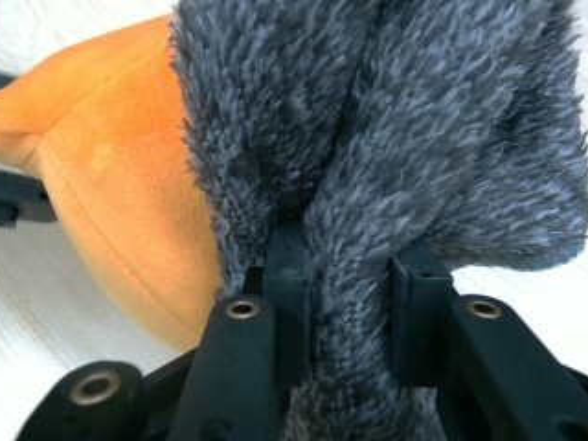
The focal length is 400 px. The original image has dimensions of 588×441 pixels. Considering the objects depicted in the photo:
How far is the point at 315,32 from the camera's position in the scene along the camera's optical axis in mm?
71

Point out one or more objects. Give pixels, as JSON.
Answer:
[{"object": "orange toy", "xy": [118, 138]}]

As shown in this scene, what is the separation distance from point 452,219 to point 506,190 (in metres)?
0.014

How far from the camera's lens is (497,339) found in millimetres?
61

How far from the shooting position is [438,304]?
7.4cm

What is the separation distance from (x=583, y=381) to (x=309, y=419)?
5.0 cm

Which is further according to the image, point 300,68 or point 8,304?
point 8,304

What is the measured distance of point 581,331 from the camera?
190 millimetres

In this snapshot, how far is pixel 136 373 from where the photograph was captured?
2.40 inches

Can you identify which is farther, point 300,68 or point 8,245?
point 8,245

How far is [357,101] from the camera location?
7.8cm

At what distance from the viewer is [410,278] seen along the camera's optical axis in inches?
2.91

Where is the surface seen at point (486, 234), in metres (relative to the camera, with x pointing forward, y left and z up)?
(0.095, -0.046, -0.003)

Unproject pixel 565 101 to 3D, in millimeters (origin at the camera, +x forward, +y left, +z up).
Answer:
(89, -62, 27)

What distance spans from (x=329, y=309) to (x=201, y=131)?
0.044m

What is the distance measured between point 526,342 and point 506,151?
1.96 inches

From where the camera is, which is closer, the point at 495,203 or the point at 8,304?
the point at 495,203

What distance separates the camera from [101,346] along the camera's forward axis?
18.0cm
